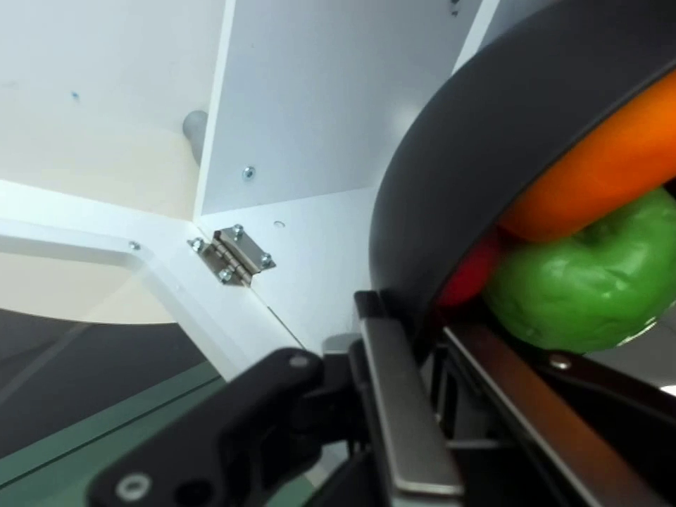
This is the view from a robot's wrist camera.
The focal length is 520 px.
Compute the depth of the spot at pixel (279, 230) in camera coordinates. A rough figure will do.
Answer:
35 cm
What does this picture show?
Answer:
It shows a robot gripper at the edge of a dark bowl of colourful fruit- or vegetable-like items, beside a white hinged structure.
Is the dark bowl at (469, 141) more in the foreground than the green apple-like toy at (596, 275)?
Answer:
Yes
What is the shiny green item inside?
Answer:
The shiny green item is in the dark bowl.
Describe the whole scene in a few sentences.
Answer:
A black and metal gripper is at the rim of a dark bowl holding a shiny green, apple- or pepper-like item, an orange item and a red item. Behind it is a white cabinet-like structure with a metal hinge and screws. A dark surface and green strips are visible at the lower left.
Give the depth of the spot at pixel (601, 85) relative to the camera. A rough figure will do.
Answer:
10 cm
